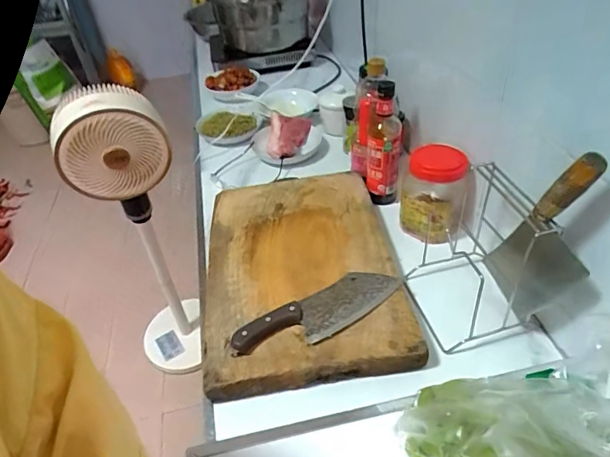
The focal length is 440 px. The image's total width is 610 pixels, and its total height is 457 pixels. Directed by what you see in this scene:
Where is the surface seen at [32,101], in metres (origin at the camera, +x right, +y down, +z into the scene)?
(-1.432, -0.666, 2.303)

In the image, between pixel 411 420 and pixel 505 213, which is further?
pixel 505 213

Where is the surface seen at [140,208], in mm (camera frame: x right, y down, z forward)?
(-407, -51, 1088)

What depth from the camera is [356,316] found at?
645 mm

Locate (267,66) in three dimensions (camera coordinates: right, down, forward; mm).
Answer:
(-115, -499, 1347)

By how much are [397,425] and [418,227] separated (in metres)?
0.41

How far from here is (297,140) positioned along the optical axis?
3.539 ft

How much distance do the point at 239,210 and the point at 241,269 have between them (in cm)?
15.7

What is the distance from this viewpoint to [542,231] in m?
0.53

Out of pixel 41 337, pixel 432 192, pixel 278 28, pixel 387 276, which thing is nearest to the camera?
pixel 41 337

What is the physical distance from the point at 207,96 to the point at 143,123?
0.50 meters

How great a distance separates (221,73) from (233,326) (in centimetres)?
90.2

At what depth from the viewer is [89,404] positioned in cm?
27.3

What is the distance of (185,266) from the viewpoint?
2136 mm

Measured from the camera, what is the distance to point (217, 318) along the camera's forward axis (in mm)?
670

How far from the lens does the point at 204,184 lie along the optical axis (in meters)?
1.01

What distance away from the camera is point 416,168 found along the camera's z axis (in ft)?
2.49

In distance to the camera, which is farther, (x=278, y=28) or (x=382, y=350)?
(x=278, y=28)

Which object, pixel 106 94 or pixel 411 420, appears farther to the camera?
pixel 106 94

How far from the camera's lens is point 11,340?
255 millimetres

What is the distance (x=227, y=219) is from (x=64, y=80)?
193.8 centimetres

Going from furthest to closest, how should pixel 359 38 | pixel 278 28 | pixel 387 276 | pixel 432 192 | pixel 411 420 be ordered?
pixel 278 28
pixel 359 38
pixel 432 192
pixel 387 276
pixel 411 420

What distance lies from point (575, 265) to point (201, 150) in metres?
0.87
